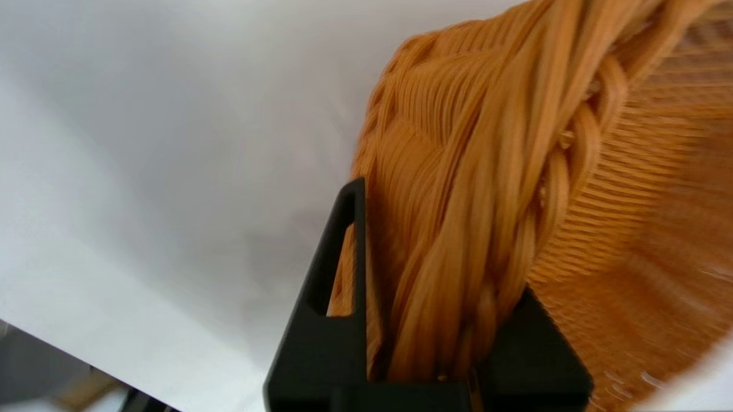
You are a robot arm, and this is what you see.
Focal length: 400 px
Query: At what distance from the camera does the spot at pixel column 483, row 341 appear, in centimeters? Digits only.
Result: 7.1
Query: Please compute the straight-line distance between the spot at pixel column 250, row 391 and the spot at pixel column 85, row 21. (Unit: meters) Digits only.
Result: 0.212
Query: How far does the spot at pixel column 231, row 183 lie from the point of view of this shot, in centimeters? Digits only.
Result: 18.5
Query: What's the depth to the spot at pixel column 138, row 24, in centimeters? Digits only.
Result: 14.6
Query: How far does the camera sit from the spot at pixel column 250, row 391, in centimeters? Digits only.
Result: 24.7
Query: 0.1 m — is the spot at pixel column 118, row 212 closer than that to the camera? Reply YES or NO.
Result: NO.
